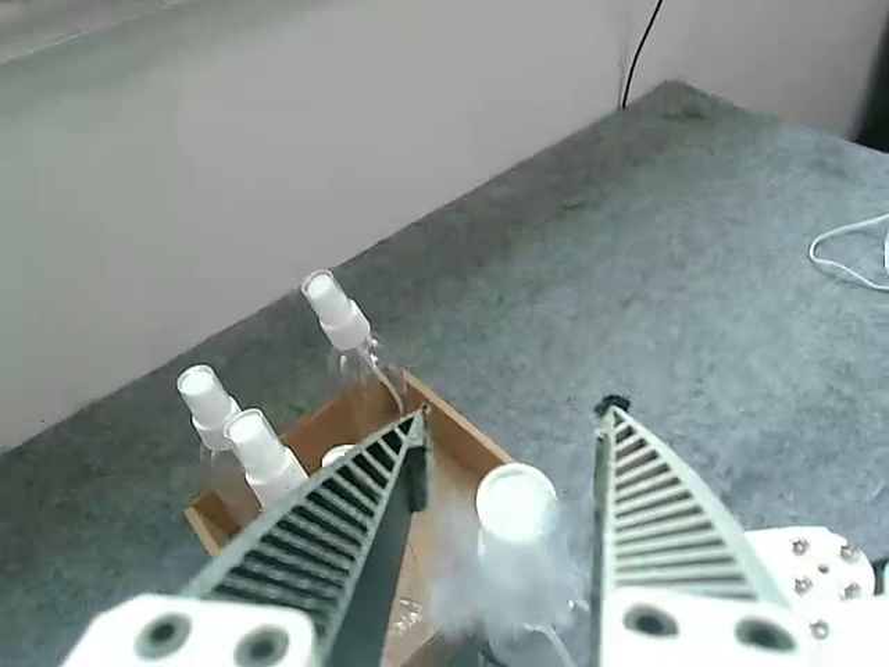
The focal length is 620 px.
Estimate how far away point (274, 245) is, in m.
0.515
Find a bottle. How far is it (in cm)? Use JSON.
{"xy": [272, 471], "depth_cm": 26.3}
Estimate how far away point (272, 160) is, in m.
0.477
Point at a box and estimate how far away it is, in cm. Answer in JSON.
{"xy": [464, 452], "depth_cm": 38.8}
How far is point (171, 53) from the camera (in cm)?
39.8
